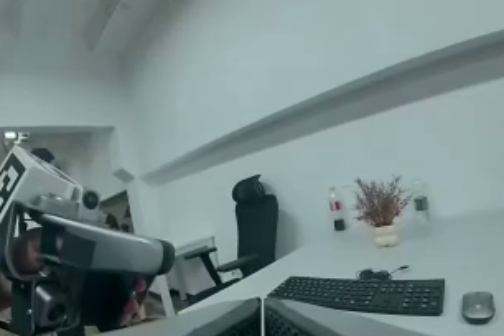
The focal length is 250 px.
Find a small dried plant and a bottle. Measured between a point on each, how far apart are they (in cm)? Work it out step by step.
Small dried plant: at (381, 201), depth ≈ 86.3 cm
Bottle: at (333, 200), depth ≈ 132.7 cm
Offset in the image plane ≈ 5.7 cm
Depth offset = 132.7 - 86.3 = 46.4 cm
Total distance = sqrt(offset in the image plane^2 + depth offset^2) = sqrt(5.7^2 + 46.4^2) = 46.7 cm
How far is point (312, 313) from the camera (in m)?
0.095
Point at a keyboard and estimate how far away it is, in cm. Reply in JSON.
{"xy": [354, 295], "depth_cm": 53.7}
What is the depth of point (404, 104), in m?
1.091
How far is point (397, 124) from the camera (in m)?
1.125
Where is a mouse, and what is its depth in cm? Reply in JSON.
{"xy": [480, 307], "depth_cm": 34.7}
